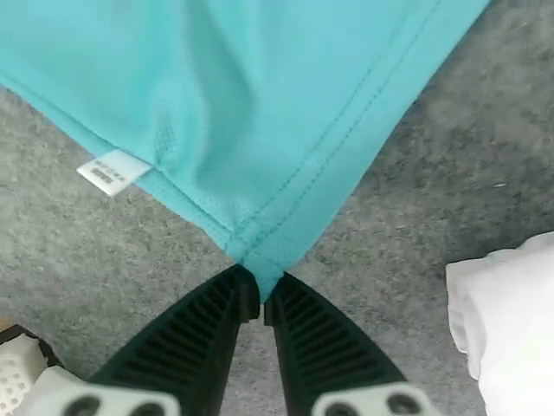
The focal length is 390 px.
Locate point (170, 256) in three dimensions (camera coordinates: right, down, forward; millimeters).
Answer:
(-55, 23, 190)

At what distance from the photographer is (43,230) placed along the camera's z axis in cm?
18.7

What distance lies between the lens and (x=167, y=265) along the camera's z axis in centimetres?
19.2

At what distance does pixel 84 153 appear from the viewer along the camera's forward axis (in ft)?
0.553

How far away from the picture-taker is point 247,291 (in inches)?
4.82

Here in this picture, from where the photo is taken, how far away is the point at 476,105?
0.150m

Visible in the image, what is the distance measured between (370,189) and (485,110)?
5.2 centimetres

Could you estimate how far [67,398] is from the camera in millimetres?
71

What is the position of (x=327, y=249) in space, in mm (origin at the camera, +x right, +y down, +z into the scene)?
(20, 19, 183)

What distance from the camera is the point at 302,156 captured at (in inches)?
5.64

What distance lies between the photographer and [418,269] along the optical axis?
0.185 meters

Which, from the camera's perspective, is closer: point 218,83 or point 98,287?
point 218,83

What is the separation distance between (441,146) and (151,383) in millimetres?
134

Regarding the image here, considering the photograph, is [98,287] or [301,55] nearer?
[301,55]

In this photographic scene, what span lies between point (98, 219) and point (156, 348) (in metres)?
0.112

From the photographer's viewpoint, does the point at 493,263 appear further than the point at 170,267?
No

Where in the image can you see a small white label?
(111, 170)

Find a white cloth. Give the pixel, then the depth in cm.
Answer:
(511, 321), 15.2 cm

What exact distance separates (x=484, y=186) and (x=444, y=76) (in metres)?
0.050
